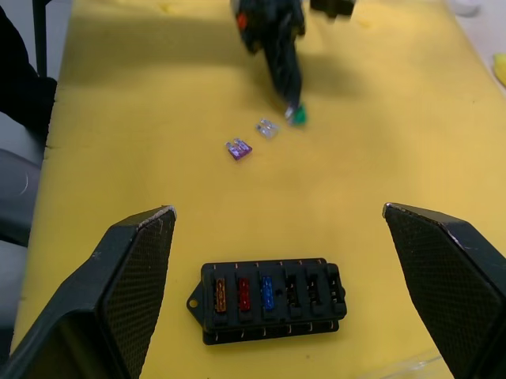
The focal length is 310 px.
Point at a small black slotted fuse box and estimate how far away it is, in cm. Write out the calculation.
Position in the image: (251, 300)
Edges: (187, 306), (343, 289)
Size in pixels = sqrt((343 - 187)^2 + (306 - 289)^2) = 157 px
Actual size ≈ 10.0 cm
Distance = focal length * actual size / size in pixels = 310 * 10.0 / 157 = 19.7 cm
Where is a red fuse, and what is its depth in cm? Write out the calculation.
Position in the image: (243, 282)
Edges: (244, 278), (244, 310)
Size in pixels = 310 - 278 = 32 px
Actual size ≈ 1.9 cm
Distance = focal length * actual size / size in pixels = 310 * 1.9 / 32 = 18.4 cm
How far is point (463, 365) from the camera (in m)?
0.067
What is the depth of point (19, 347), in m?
0.050
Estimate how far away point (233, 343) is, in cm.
19.6
